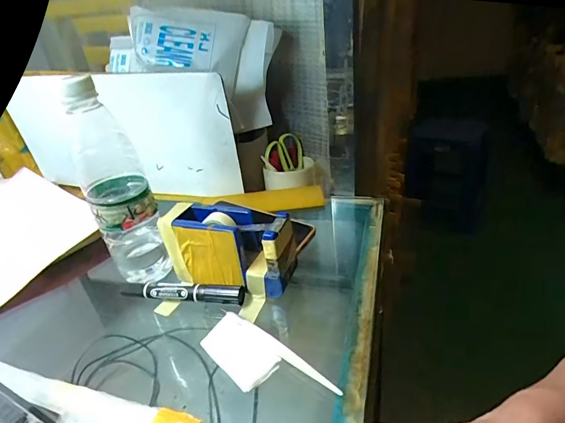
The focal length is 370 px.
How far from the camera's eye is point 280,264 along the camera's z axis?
358 millimetres

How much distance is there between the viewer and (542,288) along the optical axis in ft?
5.834

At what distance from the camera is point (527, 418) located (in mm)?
216

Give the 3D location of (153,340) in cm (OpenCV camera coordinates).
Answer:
(-19.3, 19.4, 55.2)

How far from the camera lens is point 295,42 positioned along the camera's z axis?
54.8 cm

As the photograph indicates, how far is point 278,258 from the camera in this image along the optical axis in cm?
35.1

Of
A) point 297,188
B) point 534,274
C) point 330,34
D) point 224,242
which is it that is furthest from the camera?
point 534,274

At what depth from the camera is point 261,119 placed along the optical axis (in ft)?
1.921

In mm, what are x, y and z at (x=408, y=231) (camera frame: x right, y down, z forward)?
(509, 81, 1485)

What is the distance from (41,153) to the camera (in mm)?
680

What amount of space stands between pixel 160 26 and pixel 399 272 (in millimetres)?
1327

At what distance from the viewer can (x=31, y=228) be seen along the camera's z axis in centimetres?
51.7

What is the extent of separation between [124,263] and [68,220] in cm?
15.6

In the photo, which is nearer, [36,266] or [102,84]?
[36,266]

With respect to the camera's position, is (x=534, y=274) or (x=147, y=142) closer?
(x=147, y=142)

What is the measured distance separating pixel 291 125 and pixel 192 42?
0.204 m

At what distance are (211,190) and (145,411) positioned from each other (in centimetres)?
37.1

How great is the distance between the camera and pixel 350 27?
16.81 inches

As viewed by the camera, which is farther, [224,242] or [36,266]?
[36,266]

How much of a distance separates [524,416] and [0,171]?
0.826 m

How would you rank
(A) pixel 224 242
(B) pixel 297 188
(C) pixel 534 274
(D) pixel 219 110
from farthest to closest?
(C) pixel 534 274, (B) pixel 297 188, (D) pixel 219 110, (A) pixel 224 242

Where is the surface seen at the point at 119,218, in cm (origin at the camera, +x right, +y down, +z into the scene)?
(-16.7, 0.8, 37.8)
